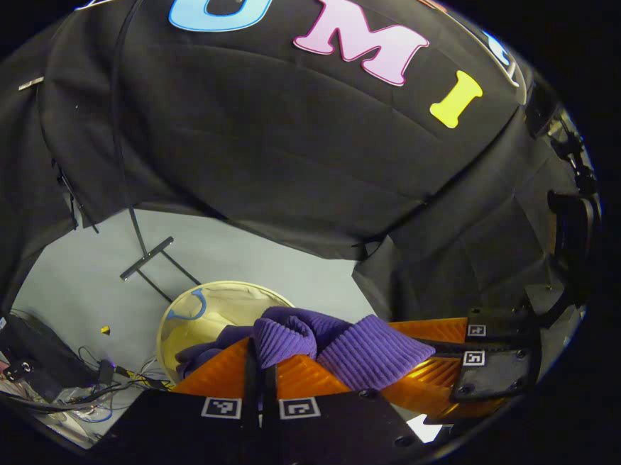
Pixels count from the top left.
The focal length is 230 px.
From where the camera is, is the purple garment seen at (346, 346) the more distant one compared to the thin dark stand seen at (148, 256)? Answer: No
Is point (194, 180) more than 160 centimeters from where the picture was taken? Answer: No
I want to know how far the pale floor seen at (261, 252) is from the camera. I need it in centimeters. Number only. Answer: 89.5
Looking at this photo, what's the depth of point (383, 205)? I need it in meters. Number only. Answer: 0.705
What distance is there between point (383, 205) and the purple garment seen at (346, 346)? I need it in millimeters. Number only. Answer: 648
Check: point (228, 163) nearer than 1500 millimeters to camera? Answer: Yes
